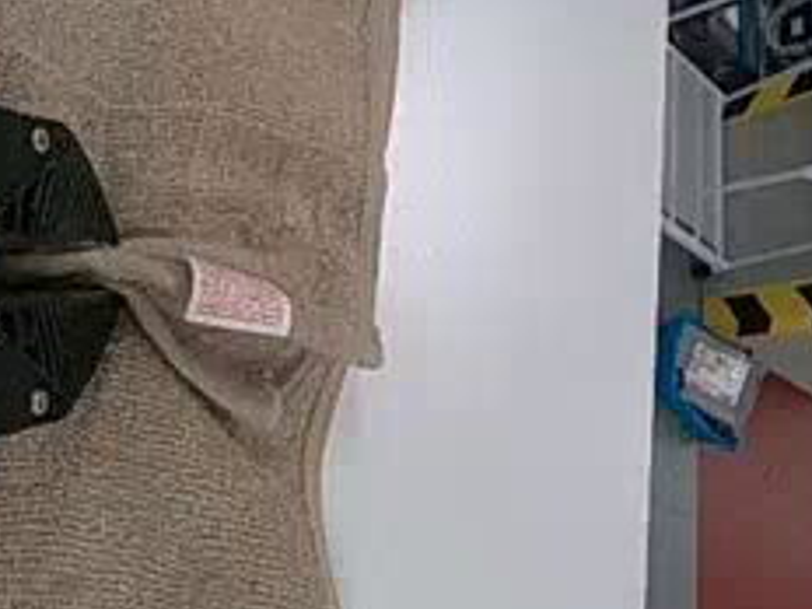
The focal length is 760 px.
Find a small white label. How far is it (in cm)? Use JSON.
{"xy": [236, 302], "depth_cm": 19.2}
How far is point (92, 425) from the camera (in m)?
0.19
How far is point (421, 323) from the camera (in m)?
0.28
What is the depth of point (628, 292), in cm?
36.6
